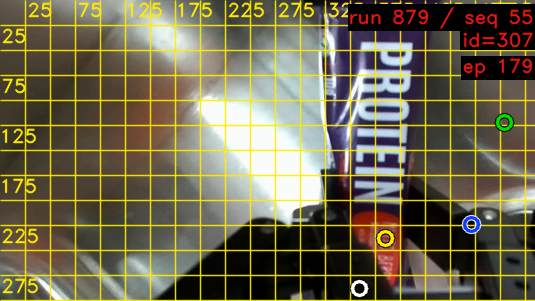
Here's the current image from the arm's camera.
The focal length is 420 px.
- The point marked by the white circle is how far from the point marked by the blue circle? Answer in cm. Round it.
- Straight line: 5 cm.
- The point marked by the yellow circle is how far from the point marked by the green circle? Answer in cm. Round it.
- Around 7 cm, point to point.
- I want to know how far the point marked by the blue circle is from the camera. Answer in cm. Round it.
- Around 12 cm.
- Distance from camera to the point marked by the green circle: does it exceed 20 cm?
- No.
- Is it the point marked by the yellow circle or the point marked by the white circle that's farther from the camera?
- It would be the point marked by the yellow circle.
